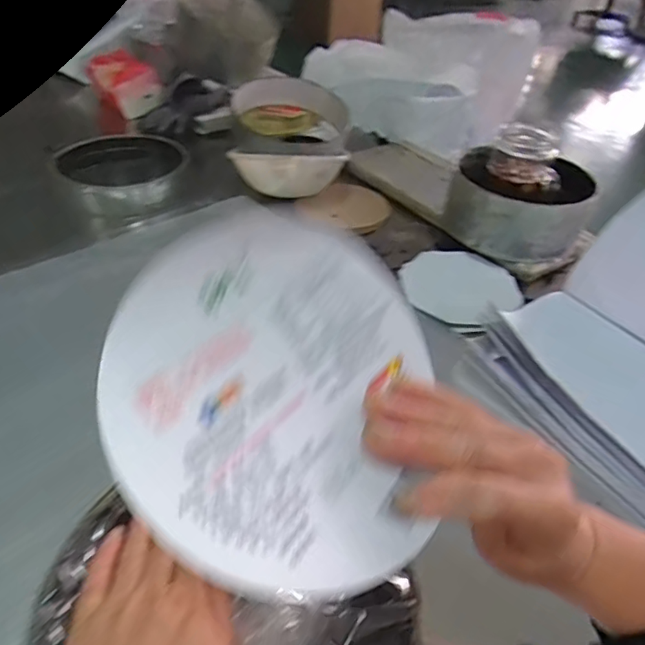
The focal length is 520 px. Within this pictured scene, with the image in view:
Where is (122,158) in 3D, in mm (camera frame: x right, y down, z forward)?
(-327, -268, 849)

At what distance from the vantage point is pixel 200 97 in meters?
1.029

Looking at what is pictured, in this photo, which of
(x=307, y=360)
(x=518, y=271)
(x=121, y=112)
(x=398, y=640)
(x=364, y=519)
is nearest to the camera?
(x=364, y=519)

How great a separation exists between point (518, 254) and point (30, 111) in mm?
1082

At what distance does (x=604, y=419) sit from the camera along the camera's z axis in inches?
22.07

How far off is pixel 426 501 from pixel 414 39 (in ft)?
4.245

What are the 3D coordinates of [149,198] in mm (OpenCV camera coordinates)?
(-249, -178, 748)

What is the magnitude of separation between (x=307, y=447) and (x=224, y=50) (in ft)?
3.176

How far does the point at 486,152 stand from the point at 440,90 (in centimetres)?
26.6

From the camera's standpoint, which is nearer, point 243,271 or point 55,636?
point 243,271

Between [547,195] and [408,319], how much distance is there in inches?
18.55

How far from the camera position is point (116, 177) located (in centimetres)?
85.4

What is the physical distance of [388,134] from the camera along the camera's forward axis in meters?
1.027

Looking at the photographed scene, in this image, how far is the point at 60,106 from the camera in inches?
45.11

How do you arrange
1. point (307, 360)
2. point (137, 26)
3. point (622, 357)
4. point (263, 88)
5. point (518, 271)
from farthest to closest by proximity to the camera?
point (137, 26)
point (263, 88)
point (518, 271)
point (622, 357)
point (307, 360)

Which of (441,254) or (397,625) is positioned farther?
(441,254)

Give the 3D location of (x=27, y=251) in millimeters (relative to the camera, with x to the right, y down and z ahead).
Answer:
(-460, -111, 808)

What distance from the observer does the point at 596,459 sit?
0.451 meters

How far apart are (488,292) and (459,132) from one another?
0.518 m

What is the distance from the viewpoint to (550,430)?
47.5 centimetres

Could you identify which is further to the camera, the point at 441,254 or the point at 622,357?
the point at 441,254

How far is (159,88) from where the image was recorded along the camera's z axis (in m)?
1.004

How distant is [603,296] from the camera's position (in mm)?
596
